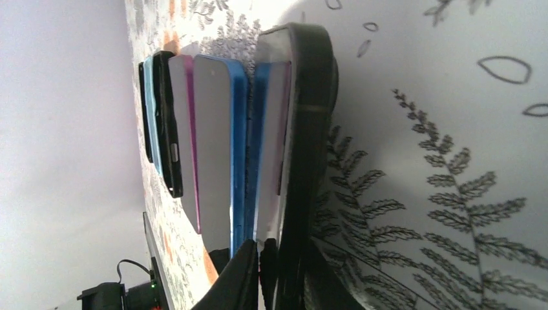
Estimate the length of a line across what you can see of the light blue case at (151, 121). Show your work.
Real size ≈ 15.0 cm
Endpoints: (146, 58), (156, 169)
Size in pixels = √((156 − 146)² + (169 − 58)²) = 111 px
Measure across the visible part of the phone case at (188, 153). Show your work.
Real size ≈ 14.2 cm
Endpoints: (180, 55), (196, 231)
Size in pixels = √((196 − 180)² + (231 − 55)²) = 177 px
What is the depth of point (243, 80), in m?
0.127
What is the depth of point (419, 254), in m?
0.068
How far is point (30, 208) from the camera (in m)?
0.721
